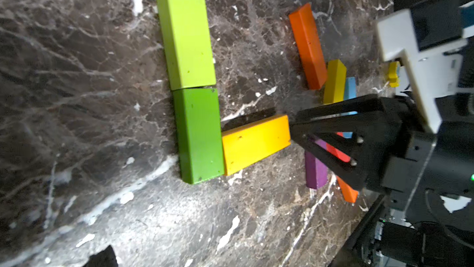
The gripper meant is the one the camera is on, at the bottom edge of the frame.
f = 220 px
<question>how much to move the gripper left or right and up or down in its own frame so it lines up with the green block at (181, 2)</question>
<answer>You'd move 2.5 centimetres to the left and 9.4 centimetres up.</answer>
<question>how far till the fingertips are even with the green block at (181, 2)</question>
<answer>9.9 centimetres forward.</answer>
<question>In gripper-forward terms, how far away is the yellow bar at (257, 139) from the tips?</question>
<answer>Roughly 10.6 centimetres ahead of the tips.</answer>
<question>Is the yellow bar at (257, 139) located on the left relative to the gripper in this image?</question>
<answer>No.</answer>
